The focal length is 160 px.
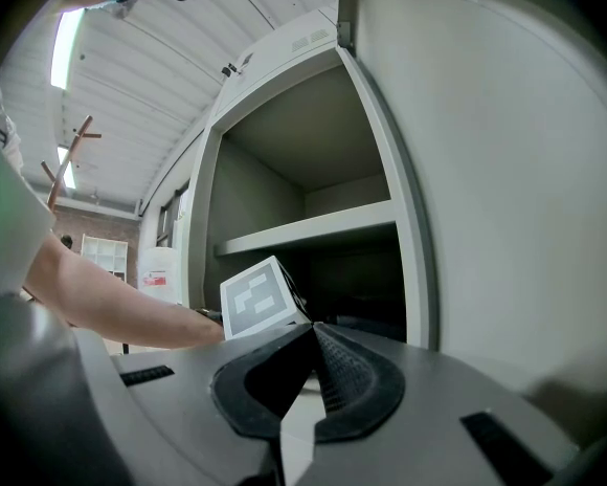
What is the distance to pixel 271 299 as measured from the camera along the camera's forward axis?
0.122 m

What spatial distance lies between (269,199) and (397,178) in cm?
36.4

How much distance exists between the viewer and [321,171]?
1.476ft

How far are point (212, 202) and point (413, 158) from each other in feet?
0.941

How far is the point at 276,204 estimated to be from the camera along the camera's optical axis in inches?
16.94

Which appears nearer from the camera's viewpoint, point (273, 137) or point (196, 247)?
point (196, 247)

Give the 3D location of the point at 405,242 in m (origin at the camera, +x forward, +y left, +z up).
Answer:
(0.073, -0.053, 0.000)

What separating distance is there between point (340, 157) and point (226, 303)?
1.371ft

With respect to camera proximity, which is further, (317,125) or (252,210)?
(252,210)

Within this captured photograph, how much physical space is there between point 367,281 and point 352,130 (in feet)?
1.340

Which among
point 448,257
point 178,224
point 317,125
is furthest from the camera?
point 178,224

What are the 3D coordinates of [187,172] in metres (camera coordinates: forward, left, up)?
(2.056, 1.800, 1.092)

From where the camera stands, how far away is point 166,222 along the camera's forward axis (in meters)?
2.585

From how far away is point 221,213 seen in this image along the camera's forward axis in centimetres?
26.8

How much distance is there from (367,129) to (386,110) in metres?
0.258

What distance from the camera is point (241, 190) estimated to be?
0.318 metres

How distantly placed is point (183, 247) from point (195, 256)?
24 millimetres

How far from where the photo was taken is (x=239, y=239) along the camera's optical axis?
0.222 metres

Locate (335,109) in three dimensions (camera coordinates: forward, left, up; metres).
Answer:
(0.238, -0.055, 0.246)

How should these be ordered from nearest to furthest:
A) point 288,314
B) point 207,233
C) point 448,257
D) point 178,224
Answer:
point 448,257, point 288,314, point 207,233, point 178,224

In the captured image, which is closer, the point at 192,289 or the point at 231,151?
the point at 192,289

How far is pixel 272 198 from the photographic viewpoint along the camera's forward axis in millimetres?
416

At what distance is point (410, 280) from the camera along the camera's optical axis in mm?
69
